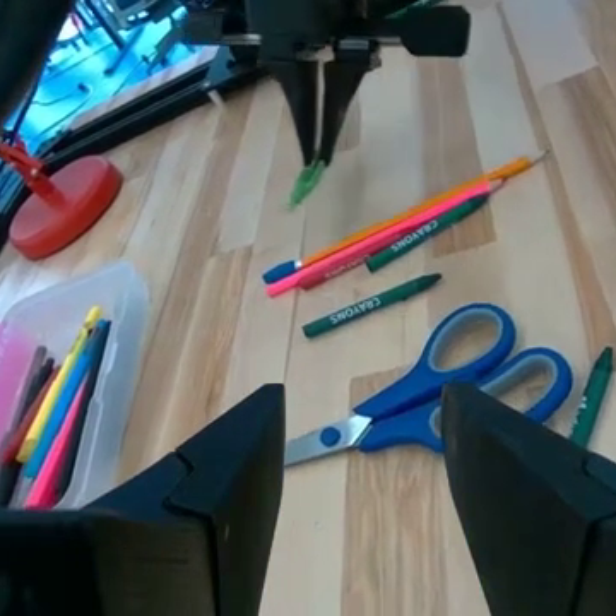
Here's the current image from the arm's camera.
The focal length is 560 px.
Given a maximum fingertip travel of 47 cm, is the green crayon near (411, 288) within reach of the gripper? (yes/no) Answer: Yes
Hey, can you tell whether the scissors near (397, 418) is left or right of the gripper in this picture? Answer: Right
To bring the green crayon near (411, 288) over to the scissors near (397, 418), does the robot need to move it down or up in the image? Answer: Down
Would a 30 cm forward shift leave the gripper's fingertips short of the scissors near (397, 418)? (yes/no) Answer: No
